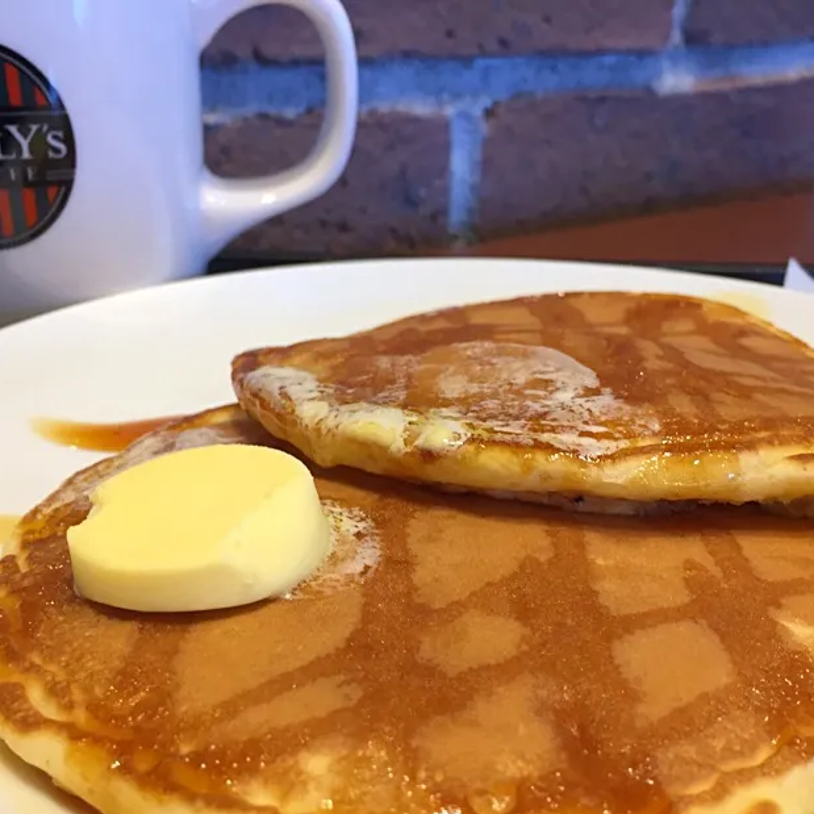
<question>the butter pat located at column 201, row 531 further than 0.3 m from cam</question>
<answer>No</answer>
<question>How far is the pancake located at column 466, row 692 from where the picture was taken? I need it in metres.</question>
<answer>Approx. 0.216 m</answer>
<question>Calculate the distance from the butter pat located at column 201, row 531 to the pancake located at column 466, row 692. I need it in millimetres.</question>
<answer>Approx. 42 mm</answer>
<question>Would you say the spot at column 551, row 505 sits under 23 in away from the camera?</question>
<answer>Yes</answer>
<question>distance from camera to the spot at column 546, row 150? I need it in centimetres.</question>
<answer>Approx. 43.4 cm</answer>
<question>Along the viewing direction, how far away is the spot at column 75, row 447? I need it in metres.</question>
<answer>Approx. 0.282 m</answer>
